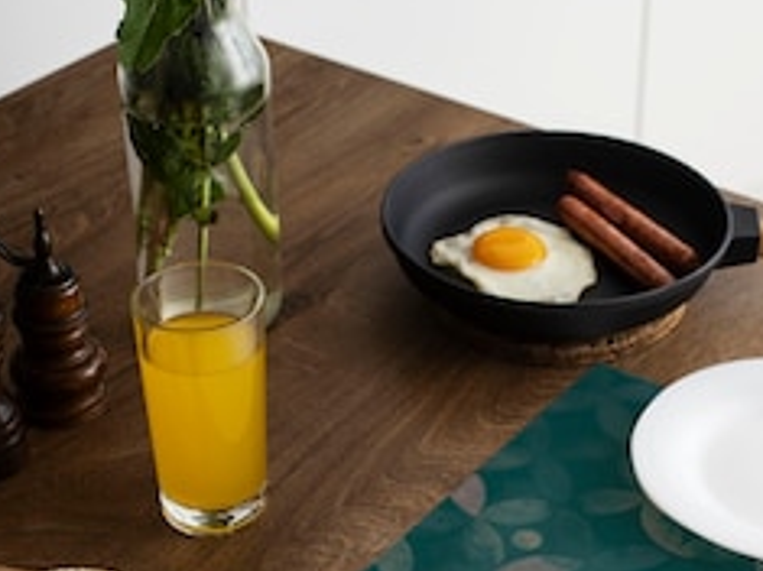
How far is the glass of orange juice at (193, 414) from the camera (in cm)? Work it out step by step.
Opposite edges: (196, 262), (210, 536)
Real size ≈ 16.5 cm
Apparent size = sqrt((210 - 196)^2 + (536 - 262)^2) = 274 px
Focal length ≈ 1950 px
Distance = focal length * real size / apparent size = 1950 * 16.5 / 274 = 117.4 cm
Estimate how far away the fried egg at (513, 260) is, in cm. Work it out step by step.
Opposite edges: (430, 251), (596, 266)
Real size ≈ 11.8 cm
Apparent size = sqrt((596 - 430)^2 + (266 - 251)^2) = 167 px
Distance = focal length * real size / apparent size = 1950 * 11.8 / 167 = 137.8 cm
